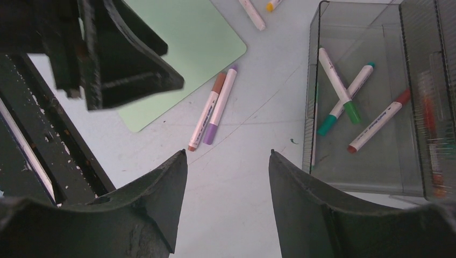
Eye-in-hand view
[request] If we keep only the pixel columns to the left of the white marker at pixel (255,18)'s center, is the teal-capped marker at pixel (364,73)'s center kept?
[reply] no
[request] Imagine a barrier running down the left edge of the frame. Which would be nearer to it sideways, the teal-capped marker at pixel (364,73) or the purple marker at pixel (213,126)?
[reply] the purple marker
[request] If the picture were flipped upside down, would the purple marker at pixel (213,126) be above the teal-capped marker at pixel (364,73)?
[reply] yes
